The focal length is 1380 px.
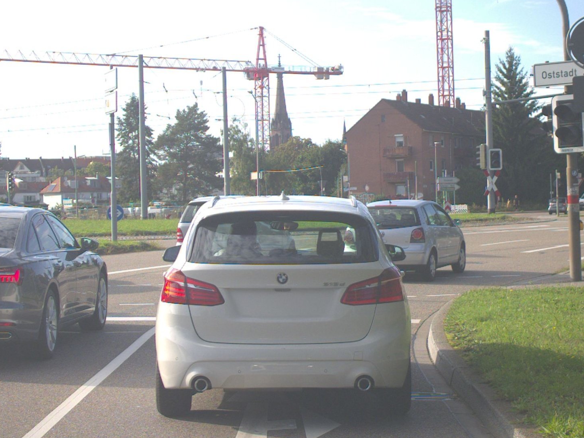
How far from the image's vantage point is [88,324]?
51.5 feet

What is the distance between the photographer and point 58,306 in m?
13.1

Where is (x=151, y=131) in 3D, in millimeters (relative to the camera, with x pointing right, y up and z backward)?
(-7147, 4439, -70386)

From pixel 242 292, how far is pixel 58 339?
4601 mm

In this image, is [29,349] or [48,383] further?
[29,349]

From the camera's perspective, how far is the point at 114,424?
952 cm

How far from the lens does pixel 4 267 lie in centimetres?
1199

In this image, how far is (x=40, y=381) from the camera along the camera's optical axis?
38.6ft

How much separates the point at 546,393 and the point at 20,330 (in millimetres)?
4790

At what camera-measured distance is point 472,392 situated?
10816mm

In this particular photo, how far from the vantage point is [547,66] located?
23.6 m

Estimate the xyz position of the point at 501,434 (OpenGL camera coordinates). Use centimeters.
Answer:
(136, -140, -901)

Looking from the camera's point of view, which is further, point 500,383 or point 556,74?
point 556,74

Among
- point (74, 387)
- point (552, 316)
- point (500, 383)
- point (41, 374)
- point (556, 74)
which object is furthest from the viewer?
point (556, 74)

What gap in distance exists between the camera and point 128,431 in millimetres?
9237

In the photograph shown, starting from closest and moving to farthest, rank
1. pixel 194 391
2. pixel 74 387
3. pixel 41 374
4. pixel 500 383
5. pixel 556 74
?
pixel 194 391 → pixel 500 383 → pixel 74 387 → pixel 41 374 → pixel 556 74

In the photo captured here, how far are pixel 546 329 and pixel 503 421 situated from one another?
15.9 feet

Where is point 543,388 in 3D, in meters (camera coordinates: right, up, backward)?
(1.81, -1.21, -9.95)

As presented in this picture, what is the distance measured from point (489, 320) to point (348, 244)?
609 cm

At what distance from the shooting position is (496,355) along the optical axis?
11850 mm

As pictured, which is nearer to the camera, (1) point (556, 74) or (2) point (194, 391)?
(2) point (194, 391)

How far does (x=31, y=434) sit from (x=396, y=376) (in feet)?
8.06

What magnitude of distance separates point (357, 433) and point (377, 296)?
3.08 feet
